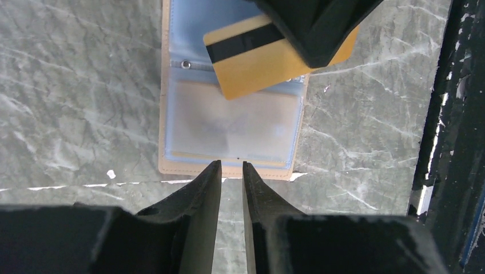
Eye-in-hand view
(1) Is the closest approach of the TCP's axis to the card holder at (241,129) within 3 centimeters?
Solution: Yes
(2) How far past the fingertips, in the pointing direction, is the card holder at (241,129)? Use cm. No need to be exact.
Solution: Approximately 4 centimeters
